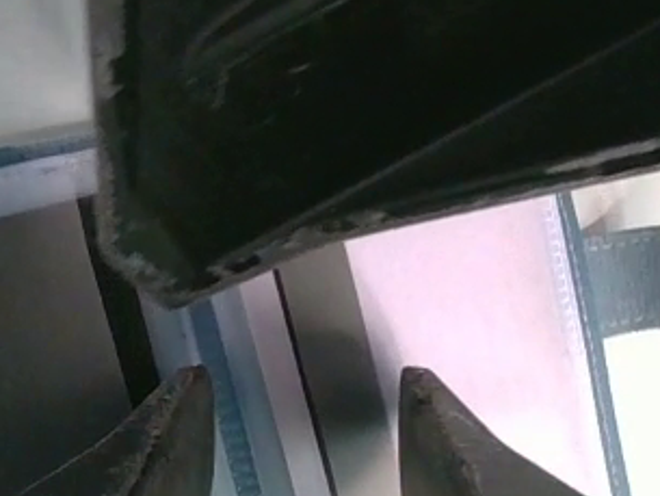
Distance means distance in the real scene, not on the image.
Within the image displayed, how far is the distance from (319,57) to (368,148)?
0.035 ft

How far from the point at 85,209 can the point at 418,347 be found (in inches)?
2.33

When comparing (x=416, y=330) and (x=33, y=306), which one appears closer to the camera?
(x=33, y=306)

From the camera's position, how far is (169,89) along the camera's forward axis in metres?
0.090

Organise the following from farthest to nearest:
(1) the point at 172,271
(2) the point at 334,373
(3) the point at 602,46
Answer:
(2) the point at 334,373 > (1) the point at 172,271 > (3) the point at 602,46

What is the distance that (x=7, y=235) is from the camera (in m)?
0.132

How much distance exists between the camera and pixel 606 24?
0.074 metres

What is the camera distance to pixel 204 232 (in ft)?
0.332

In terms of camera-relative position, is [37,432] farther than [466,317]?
No

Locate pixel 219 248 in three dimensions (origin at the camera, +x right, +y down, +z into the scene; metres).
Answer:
(-0.012, 0.000, 0.103)

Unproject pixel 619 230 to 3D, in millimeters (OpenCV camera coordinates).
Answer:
(61, -4, 199)

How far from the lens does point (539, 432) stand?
0.167m

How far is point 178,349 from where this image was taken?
14.4 cm

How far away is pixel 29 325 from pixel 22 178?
2.2cm

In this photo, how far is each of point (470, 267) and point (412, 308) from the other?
13 millimetres

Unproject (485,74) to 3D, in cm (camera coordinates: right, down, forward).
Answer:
(1.3, -1.5, 8.1)

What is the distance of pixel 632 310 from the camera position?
18.5 cm

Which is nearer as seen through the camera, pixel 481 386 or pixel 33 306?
pixel 33 306

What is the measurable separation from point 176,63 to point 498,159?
31 millimetres

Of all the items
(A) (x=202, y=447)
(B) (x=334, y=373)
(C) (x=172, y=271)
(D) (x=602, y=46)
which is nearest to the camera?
(D) (x=602, y=46)

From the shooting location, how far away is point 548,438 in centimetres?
16.8

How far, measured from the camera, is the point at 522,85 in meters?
0.081

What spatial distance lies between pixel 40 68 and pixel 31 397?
0.051m
